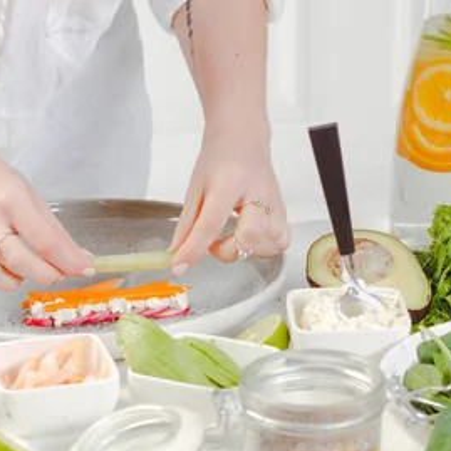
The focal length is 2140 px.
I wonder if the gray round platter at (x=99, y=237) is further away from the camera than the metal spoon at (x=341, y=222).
yes
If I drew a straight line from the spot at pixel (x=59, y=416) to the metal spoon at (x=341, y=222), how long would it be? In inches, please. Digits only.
10.3
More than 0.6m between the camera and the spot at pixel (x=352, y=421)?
yes
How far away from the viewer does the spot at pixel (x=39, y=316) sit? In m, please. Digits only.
1.589
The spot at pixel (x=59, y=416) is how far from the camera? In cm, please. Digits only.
142.5
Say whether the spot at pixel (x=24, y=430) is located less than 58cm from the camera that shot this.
no
